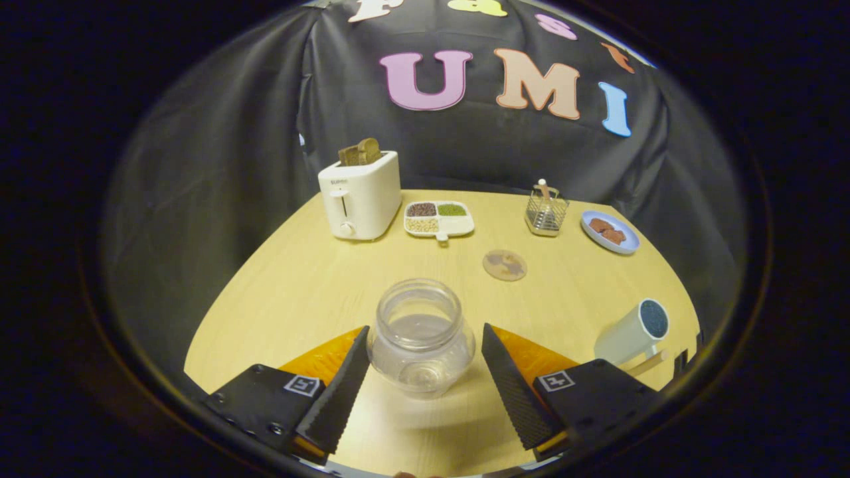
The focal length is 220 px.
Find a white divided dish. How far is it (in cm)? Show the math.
Pixel: (453, 224)
Edge pixels: (404, 221), (473, 221)
Apparent size = 473 - 404 = 69 px
True size ≈ 15.5 cm
Depth = focal length · true size / apparent size = 220 · 15.5 / 69 = 49.4 cm
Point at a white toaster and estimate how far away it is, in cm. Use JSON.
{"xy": [361, 188], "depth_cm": 36.2}
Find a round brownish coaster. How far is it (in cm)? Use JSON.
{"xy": [506, 266], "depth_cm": 37.8}
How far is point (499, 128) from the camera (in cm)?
61.3
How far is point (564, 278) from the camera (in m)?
0.356
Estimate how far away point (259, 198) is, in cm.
51.0
